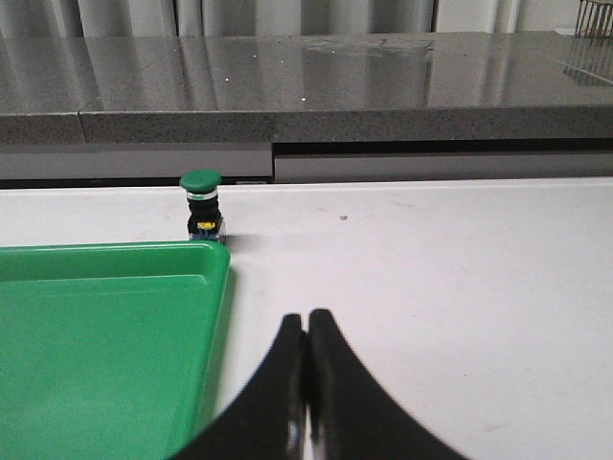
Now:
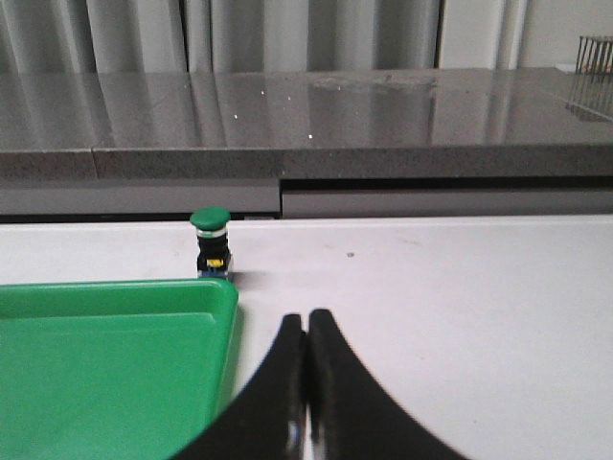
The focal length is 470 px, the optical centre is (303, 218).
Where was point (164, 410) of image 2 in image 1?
[155, 368]
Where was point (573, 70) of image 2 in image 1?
[572, 33]
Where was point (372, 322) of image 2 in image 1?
[364, 283]
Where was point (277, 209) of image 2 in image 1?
[269, 173]
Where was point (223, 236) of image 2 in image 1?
[214, 198]
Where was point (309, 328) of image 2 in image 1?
on the gripper
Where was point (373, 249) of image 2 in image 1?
[366, 213]
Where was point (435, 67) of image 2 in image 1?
[432, 31]
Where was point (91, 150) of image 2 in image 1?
[78, 114]
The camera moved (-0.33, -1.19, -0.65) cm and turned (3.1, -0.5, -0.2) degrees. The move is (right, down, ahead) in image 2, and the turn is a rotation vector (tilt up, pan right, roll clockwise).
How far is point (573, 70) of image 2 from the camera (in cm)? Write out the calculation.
In image 1: (572, 33)
Lens distortion: small
Corrected for the turn = (572, 33) rotated by (-3.1, 0.5, 0.2) degrees = (573, 62)
Shift in y = 62 - 70 = -8 px, too small to triangulate
Depth: about 104.2 cm
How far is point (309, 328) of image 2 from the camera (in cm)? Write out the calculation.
In image 1: it moves with the camera, so can't triangulate
Depth: about 10.3 cm
